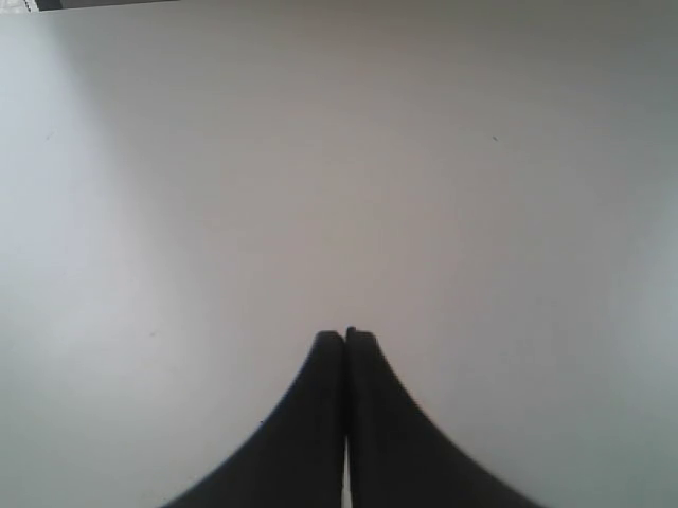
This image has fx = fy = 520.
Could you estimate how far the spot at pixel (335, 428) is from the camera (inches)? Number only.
3.1

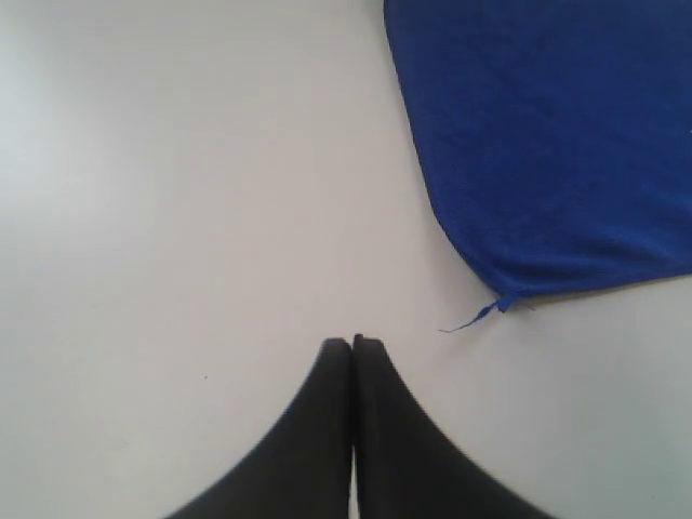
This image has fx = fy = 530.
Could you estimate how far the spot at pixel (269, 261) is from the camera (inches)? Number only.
13.7

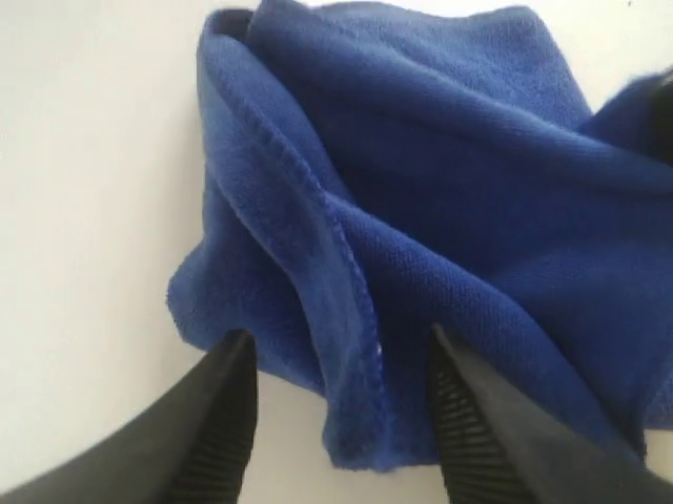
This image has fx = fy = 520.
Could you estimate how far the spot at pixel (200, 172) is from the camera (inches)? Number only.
8.2

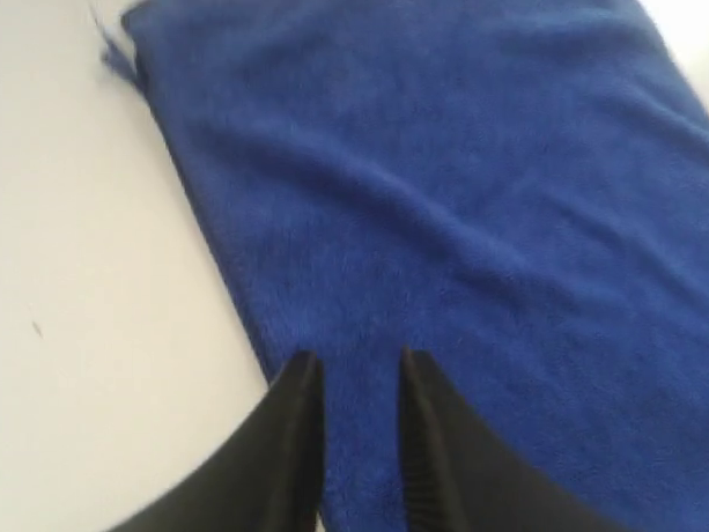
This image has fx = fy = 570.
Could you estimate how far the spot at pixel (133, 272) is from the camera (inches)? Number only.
9.4

